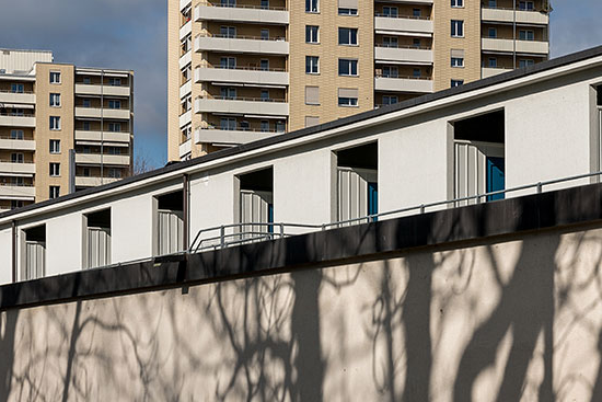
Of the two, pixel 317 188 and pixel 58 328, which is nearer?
pixel 58 328

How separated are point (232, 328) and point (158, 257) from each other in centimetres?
154

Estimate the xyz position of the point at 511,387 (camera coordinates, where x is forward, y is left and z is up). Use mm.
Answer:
(8692, -1356, -1198)

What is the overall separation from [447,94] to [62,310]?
20.6 ft

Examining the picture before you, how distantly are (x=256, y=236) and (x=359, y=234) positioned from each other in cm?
1155

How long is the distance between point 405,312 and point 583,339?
71.5 inches

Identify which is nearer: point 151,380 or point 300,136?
point 151,380

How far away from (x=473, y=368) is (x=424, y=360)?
51cm

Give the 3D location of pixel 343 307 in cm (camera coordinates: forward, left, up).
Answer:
(1029, -32, -81)

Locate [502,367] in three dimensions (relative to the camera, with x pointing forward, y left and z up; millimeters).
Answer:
(8781, -1312, -1081)

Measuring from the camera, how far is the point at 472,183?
709 inches

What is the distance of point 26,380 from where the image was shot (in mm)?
14226

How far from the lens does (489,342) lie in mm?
8918

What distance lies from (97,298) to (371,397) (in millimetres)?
4268

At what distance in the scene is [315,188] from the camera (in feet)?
67.1

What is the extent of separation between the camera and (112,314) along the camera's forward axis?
13.1 meters

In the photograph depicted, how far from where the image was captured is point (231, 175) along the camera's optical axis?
2255 cm

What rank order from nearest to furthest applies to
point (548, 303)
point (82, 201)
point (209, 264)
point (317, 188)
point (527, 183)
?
point (548, 303)
point (209, 264)
point (527, 183)
point (317, 188)
point (82, 201)

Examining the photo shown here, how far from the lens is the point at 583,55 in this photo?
51.6 ft

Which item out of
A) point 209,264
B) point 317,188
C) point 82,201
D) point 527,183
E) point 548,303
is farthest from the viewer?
point 82,201

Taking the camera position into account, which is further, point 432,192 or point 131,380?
point 432,192

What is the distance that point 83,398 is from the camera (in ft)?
43.7

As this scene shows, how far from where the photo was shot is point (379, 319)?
993cm
